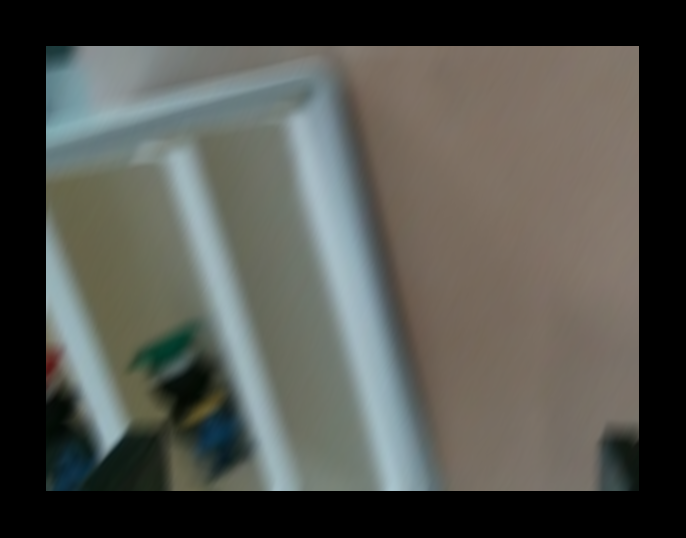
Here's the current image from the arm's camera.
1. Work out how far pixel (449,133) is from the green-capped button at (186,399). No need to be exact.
208 mm
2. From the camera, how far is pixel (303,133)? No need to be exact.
370 mm
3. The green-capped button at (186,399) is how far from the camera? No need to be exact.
416 mm
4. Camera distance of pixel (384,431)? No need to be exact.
427 mm
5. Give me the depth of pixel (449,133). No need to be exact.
318 mm
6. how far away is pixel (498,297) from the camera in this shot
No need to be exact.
332 mm
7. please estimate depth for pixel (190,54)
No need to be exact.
512 mm
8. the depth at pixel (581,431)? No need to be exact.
318 mm
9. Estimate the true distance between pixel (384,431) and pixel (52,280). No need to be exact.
202 mm
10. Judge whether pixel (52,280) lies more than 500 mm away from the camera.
nope
